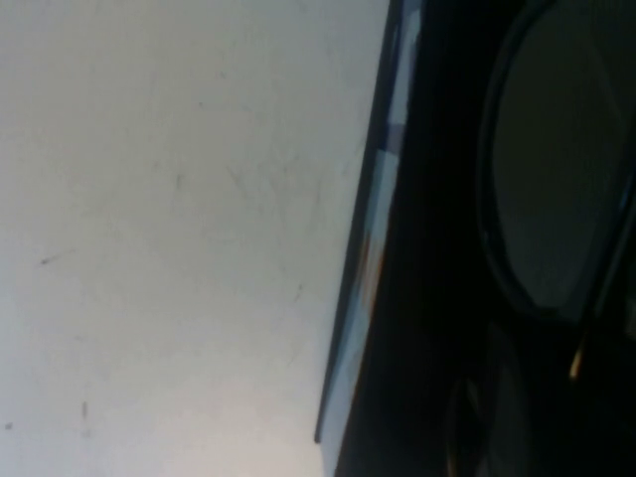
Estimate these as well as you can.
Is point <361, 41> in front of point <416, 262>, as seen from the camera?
no
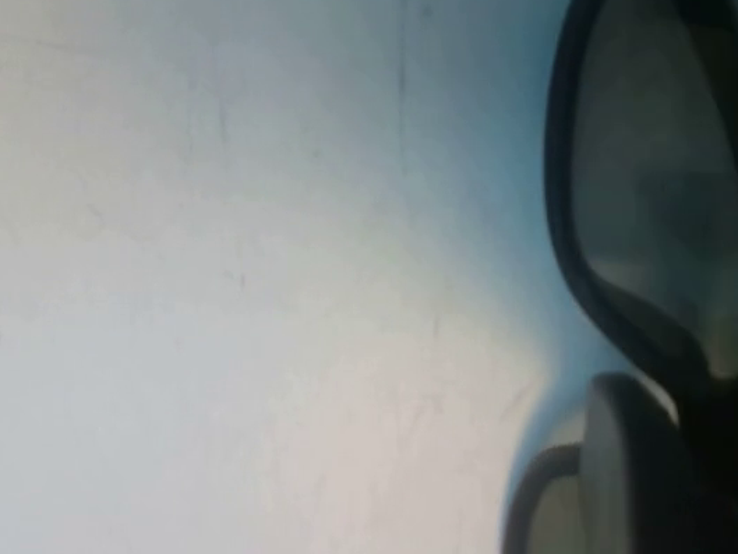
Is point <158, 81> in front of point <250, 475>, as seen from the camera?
yes
